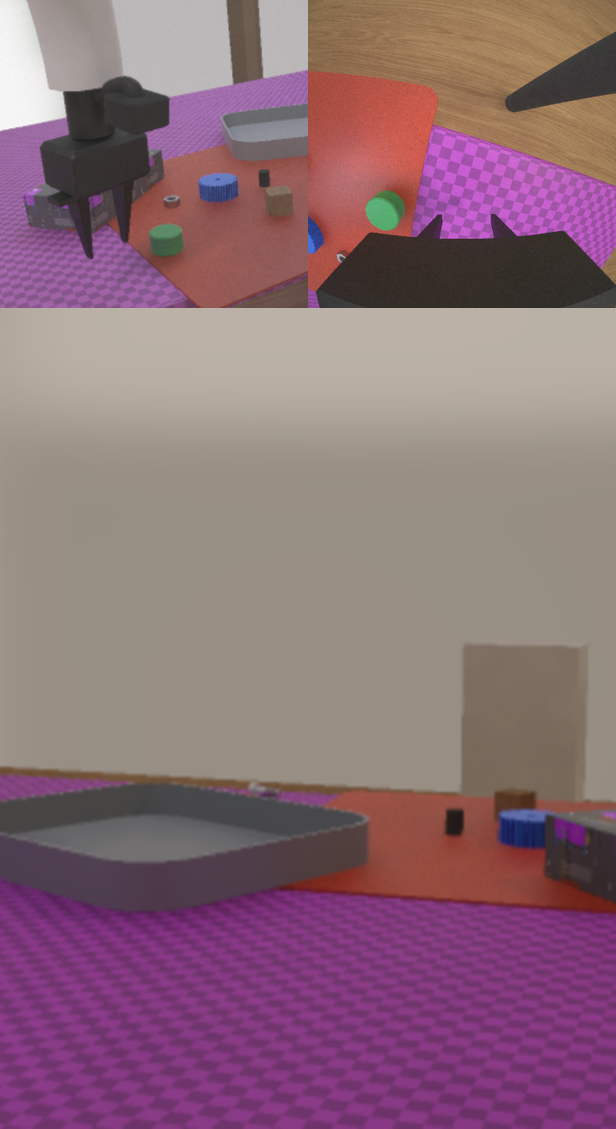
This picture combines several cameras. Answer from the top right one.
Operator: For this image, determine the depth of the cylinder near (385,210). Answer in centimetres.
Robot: 15.3 centimetres.
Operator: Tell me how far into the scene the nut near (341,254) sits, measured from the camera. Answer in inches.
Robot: 7.1 inches.
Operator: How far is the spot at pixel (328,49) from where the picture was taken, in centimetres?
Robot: 77.2 centimetres.
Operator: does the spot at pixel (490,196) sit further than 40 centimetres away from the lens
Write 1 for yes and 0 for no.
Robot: 0
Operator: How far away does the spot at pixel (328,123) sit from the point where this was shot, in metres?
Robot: 0.164 metres.
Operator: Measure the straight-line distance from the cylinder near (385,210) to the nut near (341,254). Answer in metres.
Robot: 0.127 metres.
